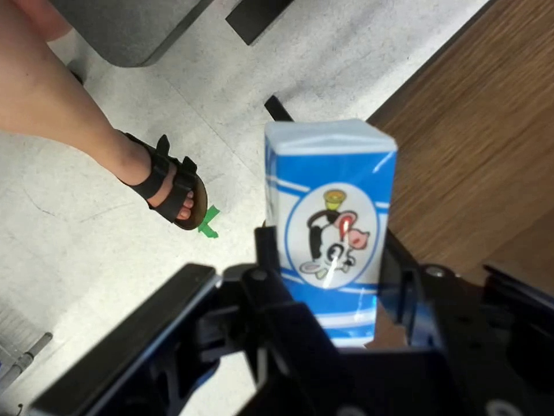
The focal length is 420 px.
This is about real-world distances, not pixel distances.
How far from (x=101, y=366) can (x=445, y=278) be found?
0.096 m

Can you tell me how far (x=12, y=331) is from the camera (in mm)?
1209

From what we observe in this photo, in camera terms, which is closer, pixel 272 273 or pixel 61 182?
pixel 272 273

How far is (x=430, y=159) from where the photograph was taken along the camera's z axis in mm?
249

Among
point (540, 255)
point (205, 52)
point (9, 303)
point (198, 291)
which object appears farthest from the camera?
point (9, 303)

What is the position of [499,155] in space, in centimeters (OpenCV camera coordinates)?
(12.5, -2.9, 24.5)

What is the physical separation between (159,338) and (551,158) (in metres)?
0.239

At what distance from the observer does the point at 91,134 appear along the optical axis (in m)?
0.579

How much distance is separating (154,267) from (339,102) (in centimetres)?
61.6

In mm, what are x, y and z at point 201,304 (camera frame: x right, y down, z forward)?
(-20, 26, 112)

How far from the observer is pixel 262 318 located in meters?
0.101

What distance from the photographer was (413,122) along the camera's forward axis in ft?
0.797

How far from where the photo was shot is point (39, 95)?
0.473 m

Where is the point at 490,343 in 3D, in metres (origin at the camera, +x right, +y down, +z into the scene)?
(0.044, 0.028, 0.089)

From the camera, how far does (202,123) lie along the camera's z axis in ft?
3.123

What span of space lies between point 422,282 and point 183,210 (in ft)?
2.302

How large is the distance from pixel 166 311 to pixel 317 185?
0.065 meters

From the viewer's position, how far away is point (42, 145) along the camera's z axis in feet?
3.334

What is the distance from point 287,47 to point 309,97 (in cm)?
11.1

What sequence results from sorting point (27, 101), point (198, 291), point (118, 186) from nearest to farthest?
point (198, 291) < point (27, 101) < point (118, 186)

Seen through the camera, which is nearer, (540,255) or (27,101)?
(540,255)

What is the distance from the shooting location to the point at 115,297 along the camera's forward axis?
3.724ft

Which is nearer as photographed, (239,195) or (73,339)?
(239,195)
